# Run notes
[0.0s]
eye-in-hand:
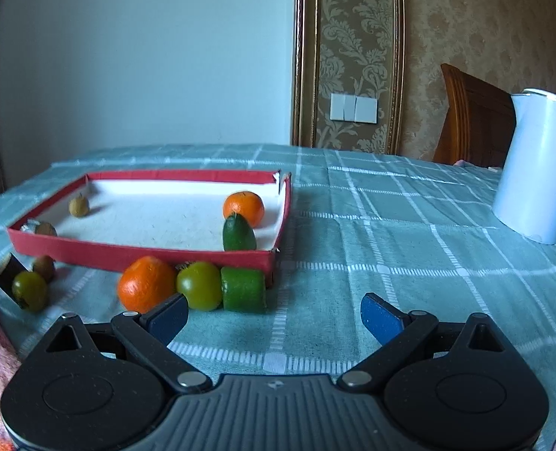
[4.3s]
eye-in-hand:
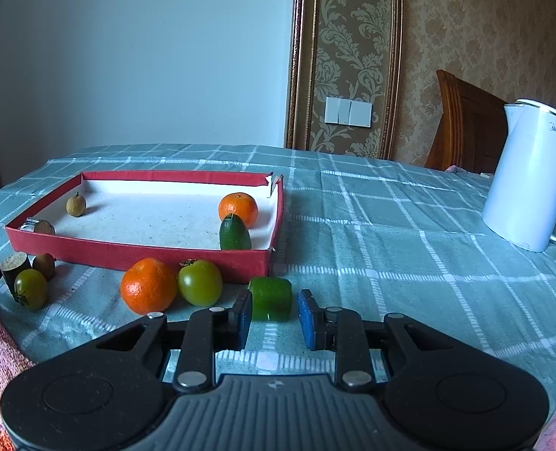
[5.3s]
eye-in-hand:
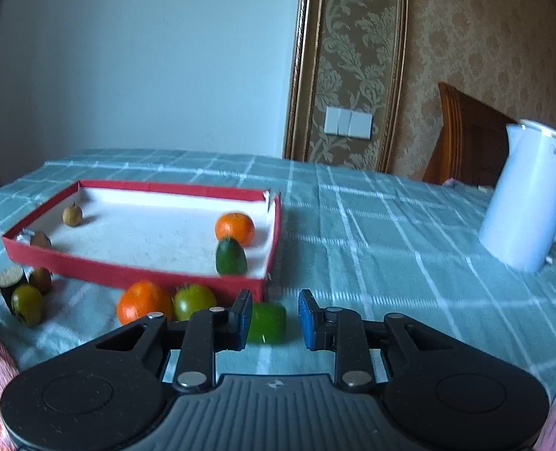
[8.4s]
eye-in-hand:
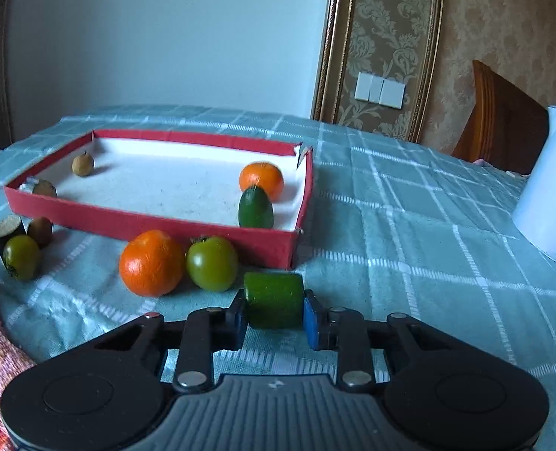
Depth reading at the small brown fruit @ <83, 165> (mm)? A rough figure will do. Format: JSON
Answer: {"result_mm": 276}
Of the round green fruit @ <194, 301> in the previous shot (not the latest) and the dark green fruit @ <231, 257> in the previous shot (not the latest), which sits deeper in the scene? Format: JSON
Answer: {"result": "dark green fruit"}
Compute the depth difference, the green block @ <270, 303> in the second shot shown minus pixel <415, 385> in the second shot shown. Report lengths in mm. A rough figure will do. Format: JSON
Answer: {"result_mm": 140}
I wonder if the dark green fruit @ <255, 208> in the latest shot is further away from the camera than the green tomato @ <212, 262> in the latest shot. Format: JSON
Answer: {"result": true}
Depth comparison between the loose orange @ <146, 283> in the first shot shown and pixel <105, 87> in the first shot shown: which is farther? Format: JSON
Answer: {"result": "pixel <105, 87> in the first shot shown"}
